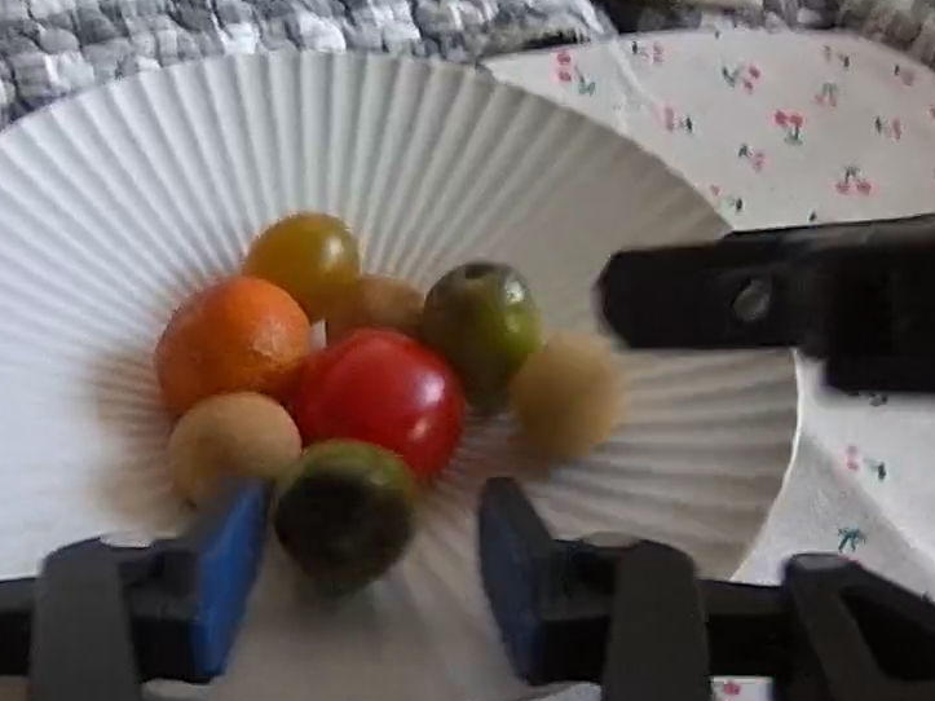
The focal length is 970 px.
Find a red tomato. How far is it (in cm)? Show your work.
Position in the image: (386, 391)
Edge pixels: (303, 372), (462, 423)
Apparent size = sqrt((462 - 303)**2 + (423 - 372)**2) = 167 px
Actual size ~ 3.6 cm
Depth = focal length * actual size / apparent size = 970 * 3.6 / 167 = 20.9 cm
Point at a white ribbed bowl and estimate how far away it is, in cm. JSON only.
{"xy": [20, 303], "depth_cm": 22.4}
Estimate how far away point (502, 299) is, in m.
0.216
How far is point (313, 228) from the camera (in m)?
0.247
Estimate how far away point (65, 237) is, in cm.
24.4
